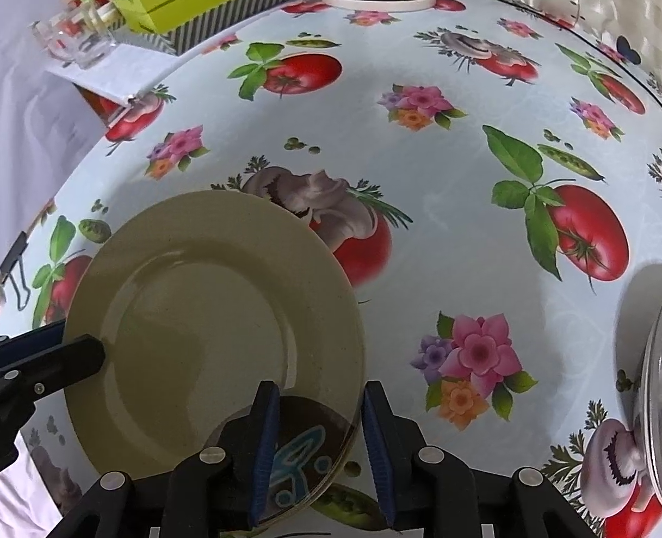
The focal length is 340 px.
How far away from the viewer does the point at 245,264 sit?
13.9 cm

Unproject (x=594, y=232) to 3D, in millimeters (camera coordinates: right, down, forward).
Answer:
(164, -28, 160)

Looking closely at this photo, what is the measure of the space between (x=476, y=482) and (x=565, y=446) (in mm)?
99

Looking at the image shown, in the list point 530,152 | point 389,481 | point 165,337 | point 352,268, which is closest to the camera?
point 389,481

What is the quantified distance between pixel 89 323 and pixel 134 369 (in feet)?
0.115

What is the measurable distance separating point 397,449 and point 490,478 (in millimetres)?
27

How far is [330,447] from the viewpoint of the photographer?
10.7 cm

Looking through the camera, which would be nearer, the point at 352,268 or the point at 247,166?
the point at 352,268

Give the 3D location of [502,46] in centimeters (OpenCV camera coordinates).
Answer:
(17.6, -23.2, 25.3)

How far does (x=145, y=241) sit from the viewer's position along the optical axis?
14.3cm

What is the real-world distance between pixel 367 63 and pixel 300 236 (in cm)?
19.9

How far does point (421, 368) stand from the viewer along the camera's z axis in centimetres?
14.3

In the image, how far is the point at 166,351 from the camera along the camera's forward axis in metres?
0.135

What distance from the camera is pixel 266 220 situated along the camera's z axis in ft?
0.452

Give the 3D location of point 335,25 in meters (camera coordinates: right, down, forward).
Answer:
(0.008, -0.258, 0.284)

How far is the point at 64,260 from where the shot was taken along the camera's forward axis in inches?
7.96

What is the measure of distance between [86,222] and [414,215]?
24.2 centimetres

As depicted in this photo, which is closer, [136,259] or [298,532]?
[298,532]

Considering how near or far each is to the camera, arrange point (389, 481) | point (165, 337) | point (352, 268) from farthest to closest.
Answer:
point (352, 268)
point (165, 337)
point (389, 481)

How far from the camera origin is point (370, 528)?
0.115m

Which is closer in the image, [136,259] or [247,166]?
[136,259]

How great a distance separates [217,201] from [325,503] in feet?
0.473

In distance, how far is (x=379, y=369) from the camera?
0.145 metres
